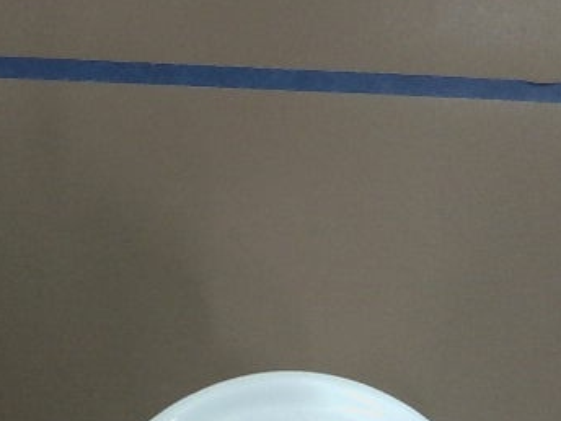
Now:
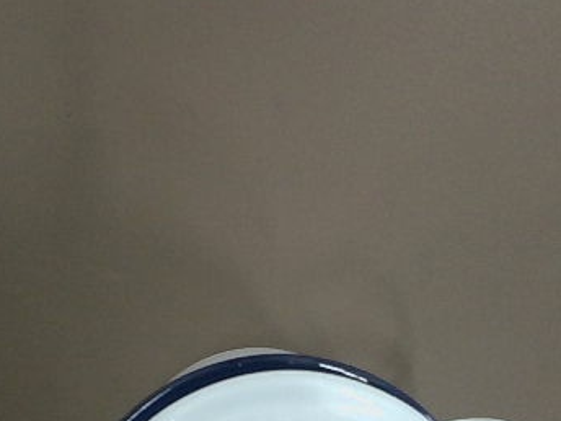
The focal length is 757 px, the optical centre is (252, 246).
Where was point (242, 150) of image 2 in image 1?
[279, 271]
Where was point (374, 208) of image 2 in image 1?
[398, 323]
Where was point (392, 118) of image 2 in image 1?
[413, 242]
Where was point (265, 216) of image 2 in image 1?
[300, 330]
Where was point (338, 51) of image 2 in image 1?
[365, 182]
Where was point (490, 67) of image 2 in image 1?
[500, 196]
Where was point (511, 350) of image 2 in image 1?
out of view
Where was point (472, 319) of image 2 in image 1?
out of view
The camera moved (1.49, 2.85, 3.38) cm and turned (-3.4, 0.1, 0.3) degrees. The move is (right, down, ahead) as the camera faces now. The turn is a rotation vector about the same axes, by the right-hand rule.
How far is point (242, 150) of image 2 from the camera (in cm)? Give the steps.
Match in image 1: (279, 271)
Lens distortion: small
With the camera's turn undone = (279, 271) rotated by (3.4, -0.1, -0.3) degrees = (278, 226)
Parallax in y = 226 - 150 = 76 px
Pixels from centre = 226 - 246 = -20 px
Depth = (focal length * move down - pixels from centre * move ahead) / parallax = (757 * 2.85 - (-20) * 3.38) / 76 = (2157.45 - (-67.6)) / 76 = 2225.05 / 76 = 29.3 cm
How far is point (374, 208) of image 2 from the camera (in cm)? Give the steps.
Match in image 1: (398, 323)
Lens distortion: small
With the camera's turn undone = (398, 323) rotated by (3.4, -0.1, -0.3) degrees = (396, 277)
Parallax in y = 277 - 208 = 69 px
Pixels from centre = 277 - 246 = 31 px
Depth = (focal length * move down - pixels from centre * move ahead) / parallax = (757 * 2.85 - 31 * 3.38) / 69 = (2157.45 - 104.78) / 69 = 2052.67 / 69 = 29.7 cm
